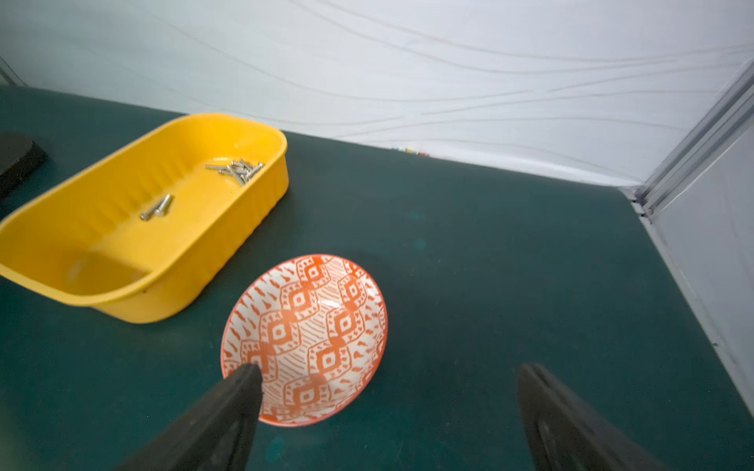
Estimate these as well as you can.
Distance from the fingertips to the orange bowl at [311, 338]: 6.4 inches.
